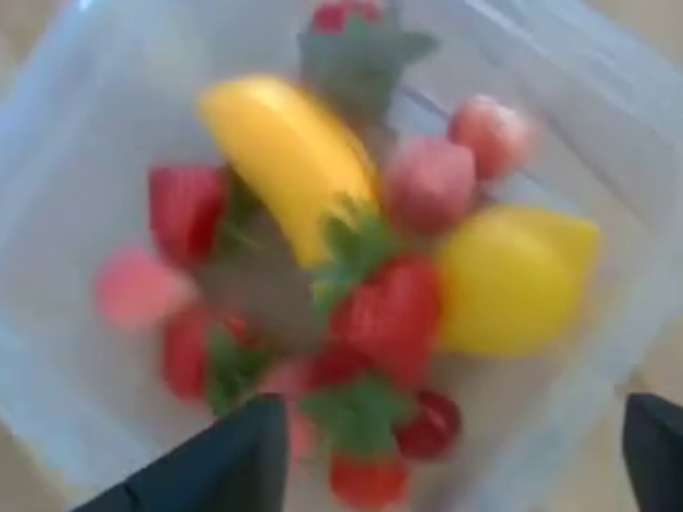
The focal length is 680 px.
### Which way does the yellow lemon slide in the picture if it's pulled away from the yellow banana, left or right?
Right

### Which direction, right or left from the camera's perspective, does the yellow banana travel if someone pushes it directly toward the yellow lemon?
Right

